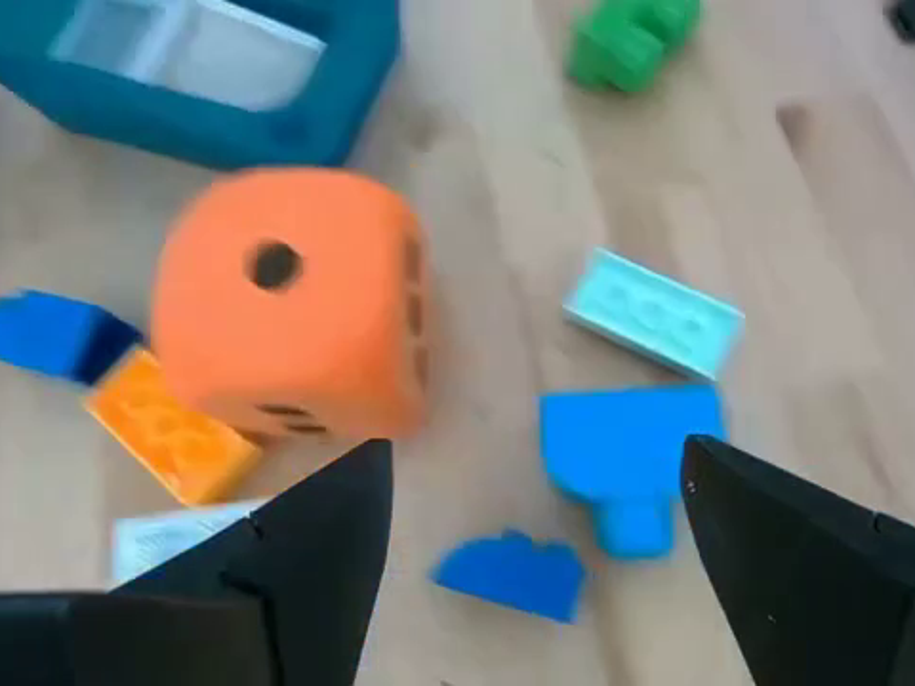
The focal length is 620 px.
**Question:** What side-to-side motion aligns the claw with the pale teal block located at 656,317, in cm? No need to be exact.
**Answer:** Maybe 6 centimetres right.

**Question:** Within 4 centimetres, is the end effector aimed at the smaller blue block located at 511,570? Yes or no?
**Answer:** no

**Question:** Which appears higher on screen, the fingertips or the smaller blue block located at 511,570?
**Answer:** The fingertips are higher in the shot.

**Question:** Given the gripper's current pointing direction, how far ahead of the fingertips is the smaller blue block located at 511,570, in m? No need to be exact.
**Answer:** 0.07 metres.

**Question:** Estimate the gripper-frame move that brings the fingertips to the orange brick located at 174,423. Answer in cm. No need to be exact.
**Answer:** It's 13 centimetres left, 6 centimetres down and 12 centimetres forward in the gripper's frame.

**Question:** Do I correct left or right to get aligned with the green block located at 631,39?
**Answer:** For the green block located at 631,39, it's right.

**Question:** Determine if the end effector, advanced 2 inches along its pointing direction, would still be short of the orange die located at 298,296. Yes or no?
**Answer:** yes

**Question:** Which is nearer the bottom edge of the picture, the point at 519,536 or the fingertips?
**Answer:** The point at 519,536 is nearer the bottom of the picture than the fingertips.

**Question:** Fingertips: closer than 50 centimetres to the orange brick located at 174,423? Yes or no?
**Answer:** yes

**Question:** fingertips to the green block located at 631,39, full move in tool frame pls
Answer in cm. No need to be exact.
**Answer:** In the tool frame, the offset from the fingertips to the green block located at 631,39 is 6 centimetres right, 9 centimetres up and 21 centimetres forward.

